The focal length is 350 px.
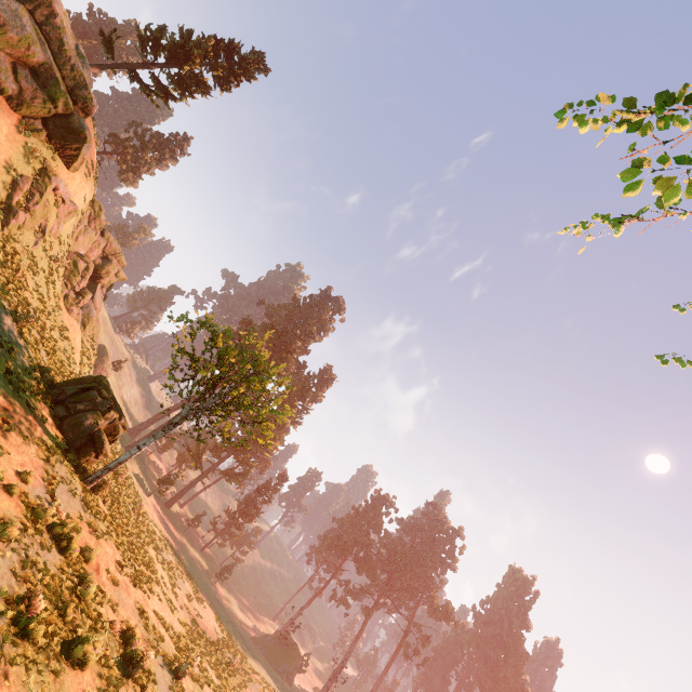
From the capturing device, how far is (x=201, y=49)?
26812mm

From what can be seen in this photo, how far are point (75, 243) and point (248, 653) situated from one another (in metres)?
38.2

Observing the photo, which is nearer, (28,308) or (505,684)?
(28,308)

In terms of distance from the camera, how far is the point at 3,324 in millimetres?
12953

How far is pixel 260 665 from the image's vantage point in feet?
109

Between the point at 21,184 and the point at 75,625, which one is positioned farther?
the point at 21,184

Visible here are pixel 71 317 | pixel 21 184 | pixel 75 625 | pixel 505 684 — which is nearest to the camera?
pixel 75 625

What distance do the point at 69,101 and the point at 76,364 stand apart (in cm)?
1616

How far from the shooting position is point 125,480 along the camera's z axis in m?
25.5

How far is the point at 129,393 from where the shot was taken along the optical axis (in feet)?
221

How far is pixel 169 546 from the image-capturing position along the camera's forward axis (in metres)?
31.0

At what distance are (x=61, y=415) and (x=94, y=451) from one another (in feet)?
7.12

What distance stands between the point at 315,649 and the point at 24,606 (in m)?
90.4

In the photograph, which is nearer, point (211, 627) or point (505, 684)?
point (211, 627)

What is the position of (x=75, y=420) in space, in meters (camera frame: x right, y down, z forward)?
(-11.28, 3.09, 14.41)

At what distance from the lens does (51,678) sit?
655 centimetres

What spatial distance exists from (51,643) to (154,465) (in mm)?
59110

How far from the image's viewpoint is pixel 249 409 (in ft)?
49.5

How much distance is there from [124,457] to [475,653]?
3273 inches

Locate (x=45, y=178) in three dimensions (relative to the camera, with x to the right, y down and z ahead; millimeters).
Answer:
(-16287, -9068, 18781)

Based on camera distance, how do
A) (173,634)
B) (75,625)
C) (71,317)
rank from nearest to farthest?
(75,625) → (173,634) → (71,317)

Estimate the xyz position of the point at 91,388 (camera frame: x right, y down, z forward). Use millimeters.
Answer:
(-11597, 1945, 15758)

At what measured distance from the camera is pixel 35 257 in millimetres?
19469
